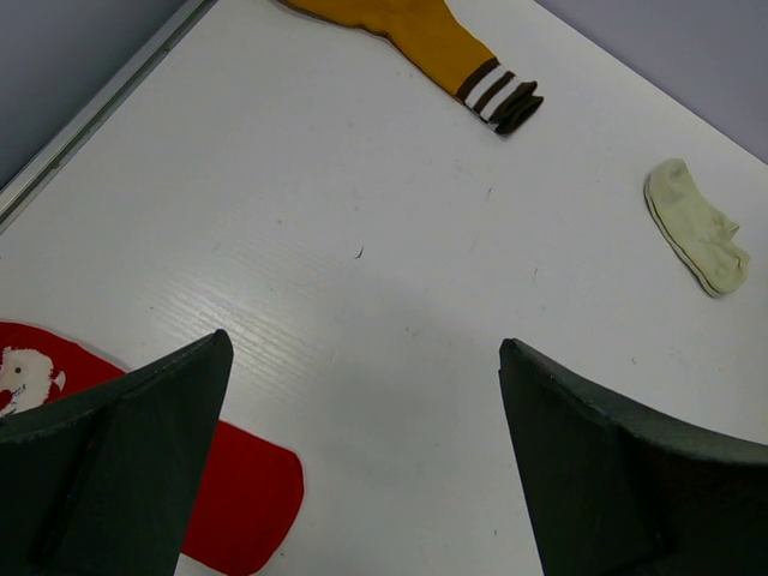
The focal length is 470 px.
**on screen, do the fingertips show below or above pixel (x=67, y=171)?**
below

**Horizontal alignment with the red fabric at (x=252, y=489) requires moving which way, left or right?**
left

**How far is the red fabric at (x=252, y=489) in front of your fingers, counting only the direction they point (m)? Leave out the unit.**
0.015

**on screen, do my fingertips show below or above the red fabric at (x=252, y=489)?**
above

